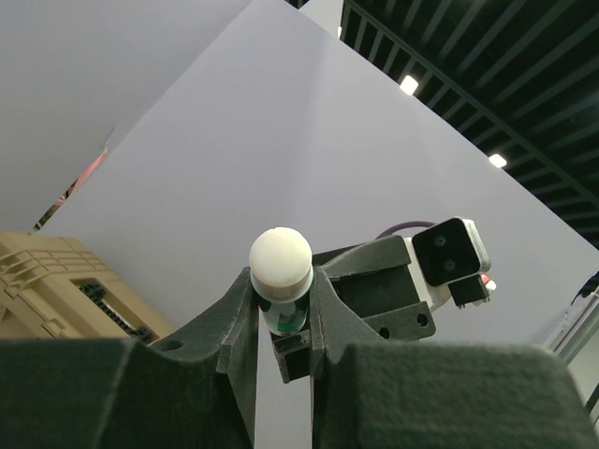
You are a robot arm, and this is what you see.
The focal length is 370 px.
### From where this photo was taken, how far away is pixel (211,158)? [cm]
83.2 centimeters

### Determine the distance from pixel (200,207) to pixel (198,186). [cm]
4.7 centimeters

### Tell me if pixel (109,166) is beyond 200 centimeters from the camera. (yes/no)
no

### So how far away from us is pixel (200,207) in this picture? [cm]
82.3 centimeters

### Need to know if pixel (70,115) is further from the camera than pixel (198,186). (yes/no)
no

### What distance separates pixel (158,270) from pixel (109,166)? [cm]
27.2 centimeters

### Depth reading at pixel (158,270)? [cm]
81.6 centimeters

